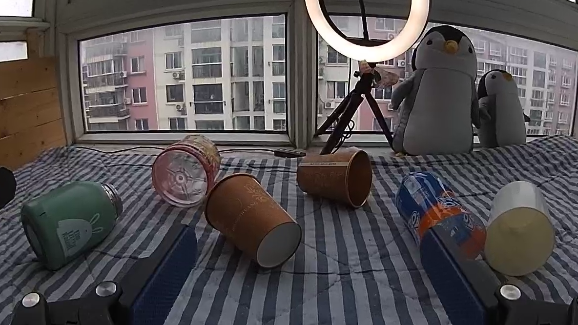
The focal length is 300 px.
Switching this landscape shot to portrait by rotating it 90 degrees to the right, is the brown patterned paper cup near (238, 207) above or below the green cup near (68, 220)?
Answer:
below
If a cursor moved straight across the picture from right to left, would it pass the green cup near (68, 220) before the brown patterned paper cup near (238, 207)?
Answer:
no
